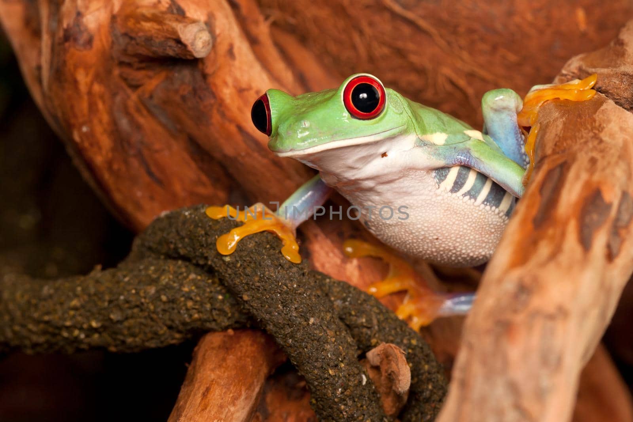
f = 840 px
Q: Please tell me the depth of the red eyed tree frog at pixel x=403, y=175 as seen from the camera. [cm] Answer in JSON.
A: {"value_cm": 13.8}
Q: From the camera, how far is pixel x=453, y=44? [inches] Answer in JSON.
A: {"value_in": 7.6}
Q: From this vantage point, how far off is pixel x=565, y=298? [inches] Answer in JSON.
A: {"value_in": 3.9}
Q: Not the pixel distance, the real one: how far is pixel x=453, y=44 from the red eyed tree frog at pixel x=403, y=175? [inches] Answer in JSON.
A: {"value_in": 2.7}
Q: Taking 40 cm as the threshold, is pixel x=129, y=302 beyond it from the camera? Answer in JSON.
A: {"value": false}
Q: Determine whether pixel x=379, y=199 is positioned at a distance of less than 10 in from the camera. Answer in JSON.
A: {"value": true}
